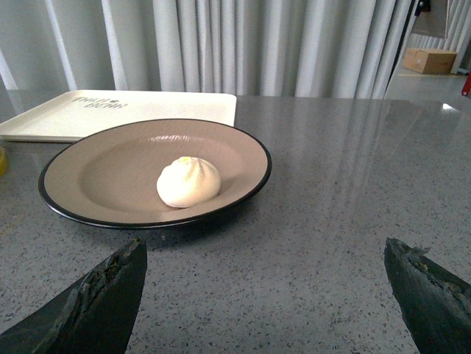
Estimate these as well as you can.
How far left or right of the fingertips is the plate at x=98, y=184?
[A] 15 centimeters to the right
[B] 15 centimeters to the left
Answer:
[B]
How far from the camera would you say the plate at x=98, y=184 is?
[A] 59 centimeters
[B] 30 centimeters
Answer:
[B]
